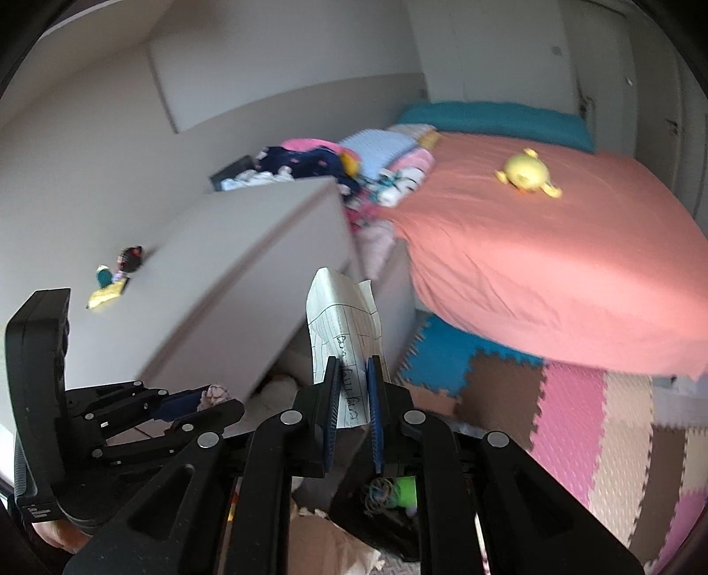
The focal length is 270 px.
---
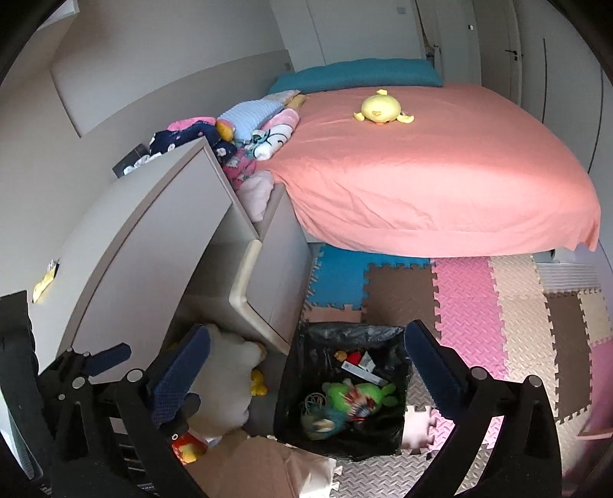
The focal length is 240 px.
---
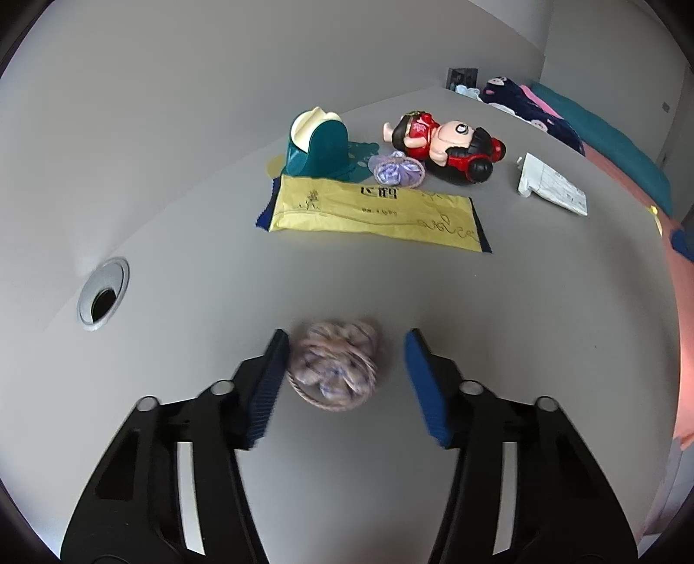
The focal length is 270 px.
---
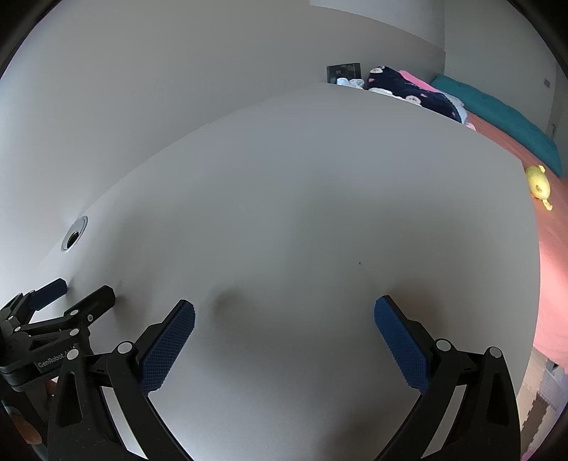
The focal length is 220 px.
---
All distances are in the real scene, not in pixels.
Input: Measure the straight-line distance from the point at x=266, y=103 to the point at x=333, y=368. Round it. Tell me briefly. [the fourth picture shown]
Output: About 0.41m apart.
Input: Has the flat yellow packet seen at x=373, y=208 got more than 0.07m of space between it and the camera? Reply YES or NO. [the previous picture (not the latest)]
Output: YES
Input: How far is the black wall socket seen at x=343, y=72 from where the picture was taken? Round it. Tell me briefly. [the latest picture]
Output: Somewhere near 0.46m.
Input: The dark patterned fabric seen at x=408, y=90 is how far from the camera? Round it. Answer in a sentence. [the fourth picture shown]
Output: The camera is 0.43m from the dark patterned fabric seen at x=408, y=90.
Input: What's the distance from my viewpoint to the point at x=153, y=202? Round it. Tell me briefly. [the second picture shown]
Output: It's 0.32m away.
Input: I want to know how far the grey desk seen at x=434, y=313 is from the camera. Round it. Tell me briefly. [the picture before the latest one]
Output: It's roughly 0.14m from the lens.
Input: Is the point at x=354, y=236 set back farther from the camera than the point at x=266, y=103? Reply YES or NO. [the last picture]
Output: NO
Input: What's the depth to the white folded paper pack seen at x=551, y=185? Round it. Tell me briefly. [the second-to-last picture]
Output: I'd say 0.18m.
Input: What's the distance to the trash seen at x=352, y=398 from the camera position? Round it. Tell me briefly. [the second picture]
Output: Somewhere near 0.60m.
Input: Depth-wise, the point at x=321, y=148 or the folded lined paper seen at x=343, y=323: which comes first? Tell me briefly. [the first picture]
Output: The folded lined paper seen at x=343, y=323.
